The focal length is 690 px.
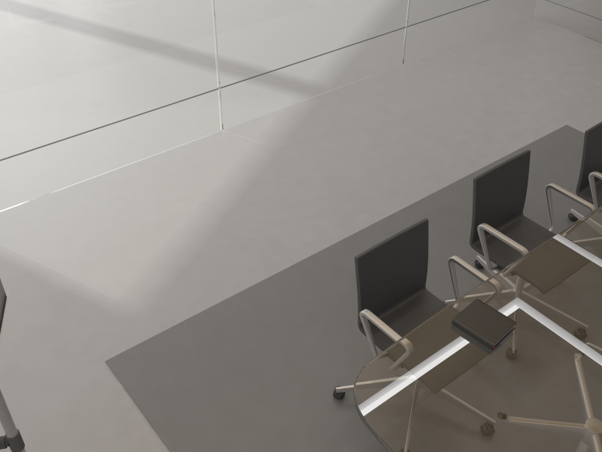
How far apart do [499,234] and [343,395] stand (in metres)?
1.04

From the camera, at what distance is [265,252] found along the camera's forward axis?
4047 mm

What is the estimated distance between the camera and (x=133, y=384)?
129 inches

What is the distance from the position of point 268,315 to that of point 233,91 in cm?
202

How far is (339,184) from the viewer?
4.60 meters

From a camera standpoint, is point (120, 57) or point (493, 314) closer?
point (493, 314)

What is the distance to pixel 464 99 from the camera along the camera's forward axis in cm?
555

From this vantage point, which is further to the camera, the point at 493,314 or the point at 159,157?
the point at 159,157

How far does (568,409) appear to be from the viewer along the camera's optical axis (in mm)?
2314

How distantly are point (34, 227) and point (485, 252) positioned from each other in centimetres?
268

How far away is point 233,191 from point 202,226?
1.31 ft

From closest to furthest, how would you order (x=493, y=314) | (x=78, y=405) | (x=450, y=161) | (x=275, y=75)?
1. (x=493, y=314)
2. (x=78, y=405)
3. (x=450, y=161)
4. (x=275, y=75)

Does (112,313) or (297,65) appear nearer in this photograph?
(112,313)

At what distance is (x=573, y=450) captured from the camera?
219 cm

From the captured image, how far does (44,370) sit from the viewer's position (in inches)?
132

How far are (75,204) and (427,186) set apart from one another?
7.50 feet

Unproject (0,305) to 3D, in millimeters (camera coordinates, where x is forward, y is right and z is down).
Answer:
(2208, -957, 253)

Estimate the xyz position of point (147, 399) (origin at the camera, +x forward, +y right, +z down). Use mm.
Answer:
(3217, -716, 807)

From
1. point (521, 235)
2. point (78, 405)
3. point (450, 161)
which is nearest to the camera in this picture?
point (78, 405)

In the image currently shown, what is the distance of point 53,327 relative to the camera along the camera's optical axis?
357 centimetres

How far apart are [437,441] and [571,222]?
99.4 inches

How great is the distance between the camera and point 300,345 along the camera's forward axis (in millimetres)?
3481

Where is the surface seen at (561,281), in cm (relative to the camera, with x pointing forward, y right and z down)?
(281, 107, 23)
